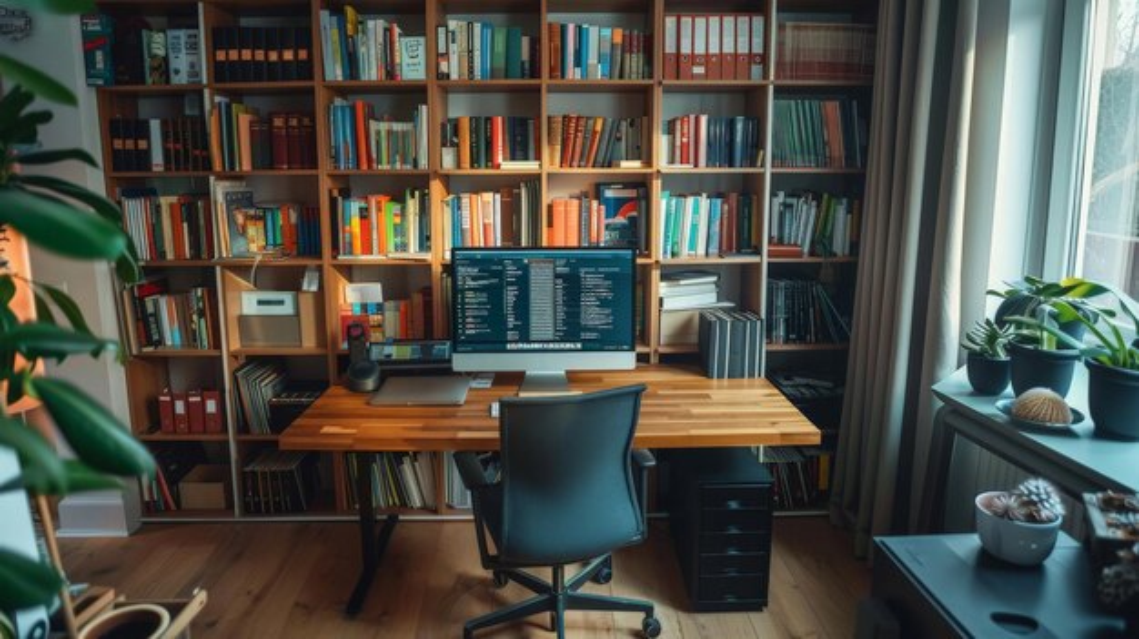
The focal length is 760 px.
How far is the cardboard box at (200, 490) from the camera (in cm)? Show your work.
Endpoints: (177, 490), (228, 490)
Real size: about 21.9 cm
Size in pixels = 228 - 177 = 51 px
Depth = focal length * real size / size in pixels = 760 * 21.9 / 51 = 326.4 cm
